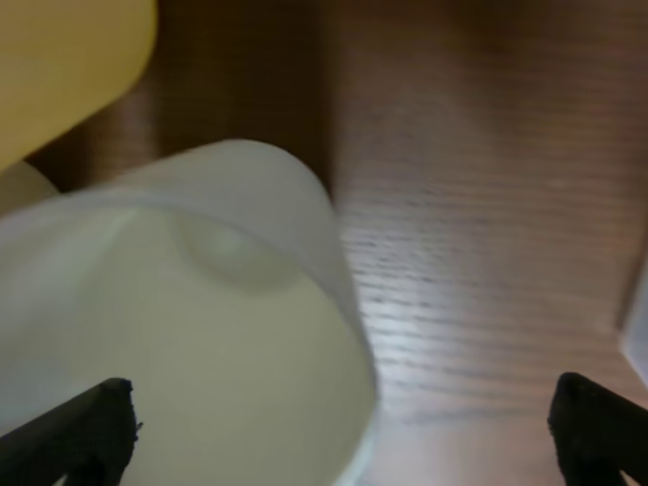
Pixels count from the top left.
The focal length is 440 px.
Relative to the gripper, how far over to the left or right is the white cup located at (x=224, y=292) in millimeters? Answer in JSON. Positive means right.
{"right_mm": -38}
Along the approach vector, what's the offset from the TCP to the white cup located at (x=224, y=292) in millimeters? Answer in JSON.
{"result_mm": 61}
